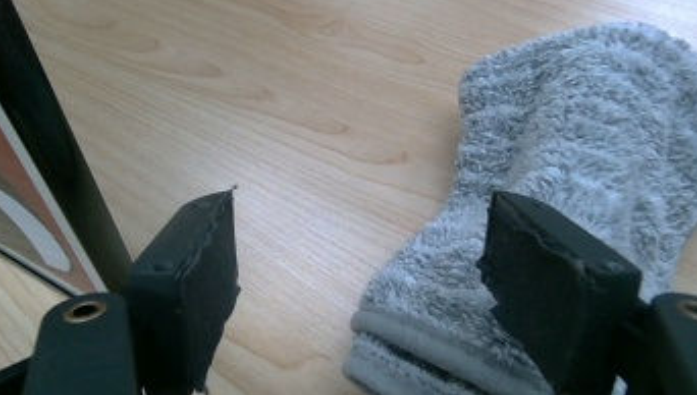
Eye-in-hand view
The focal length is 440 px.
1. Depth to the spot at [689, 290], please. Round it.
The depth is 17 centimeters.
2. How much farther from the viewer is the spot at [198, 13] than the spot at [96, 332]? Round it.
Roughly 21 centimeters farther from the camera.
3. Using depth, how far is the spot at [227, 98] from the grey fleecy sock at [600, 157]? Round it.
Just about 18 centimeters.
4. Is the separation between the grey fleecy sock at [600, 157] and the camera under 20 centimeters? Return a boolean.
True
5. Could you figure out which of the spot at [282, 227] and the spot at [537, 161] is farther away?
It would be the spot at [282, 227].
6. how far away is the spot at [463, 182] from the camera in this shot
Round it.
Approximately 18 centimeters.
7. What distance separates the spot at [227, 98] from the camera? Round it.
The spot at [227, 98] sits about 24 centimeters away.
